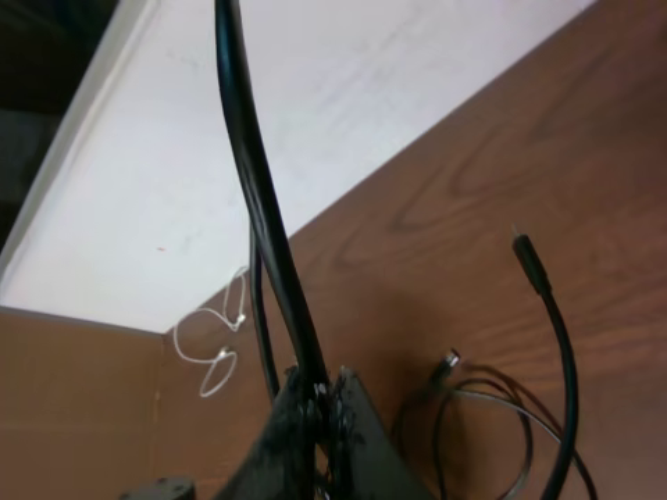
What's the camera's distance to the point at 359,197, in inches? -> 26.6 in
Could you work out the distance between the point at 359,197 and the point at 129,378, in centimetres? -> 68.1 cm
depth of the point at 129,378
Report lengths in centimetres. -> 97.8 cm
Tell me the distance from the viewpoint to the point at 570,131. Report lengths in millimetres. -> 459 mm
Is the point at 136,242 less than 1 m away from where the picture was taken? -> yes
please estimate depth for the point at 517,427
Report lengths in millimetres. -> 418 mm
